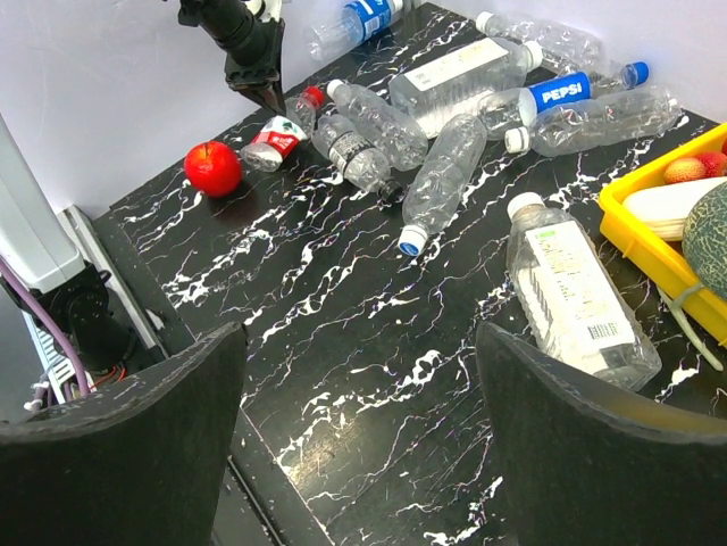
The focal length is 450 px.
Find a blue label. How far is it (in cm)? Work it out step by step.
Location: (571, 88)
Opposite edges: (535, 99), (588, 84)
Size in pixels = sqrt((588 - 535)^2 + (99 - 84)^2) = 55 px
Actual size: about 7.3 cm
Depth = focal length * actual size / size in pixels = 450 * 7.3 / 55 = 59.7 cm
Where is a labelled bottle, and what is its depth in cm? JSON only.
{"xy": [584, 324], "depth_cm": 39.2}
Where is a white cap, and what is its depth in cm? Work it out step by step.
Location: (412, 241)
Opposite edges: (408, 255), (417, 227)
Size in pixels = sqrt((417 - 408)^2 + (255 - 227)^2) = 29 px
Actual size: about 3.5 cm
Depth = focal length * actual size / size in pixels = 450 * 3.5 / 29 = 54.3 cm
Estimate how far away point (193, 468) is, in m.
0.101
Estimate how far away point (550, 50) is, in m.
0.664
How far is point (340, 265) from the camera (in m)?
0.570
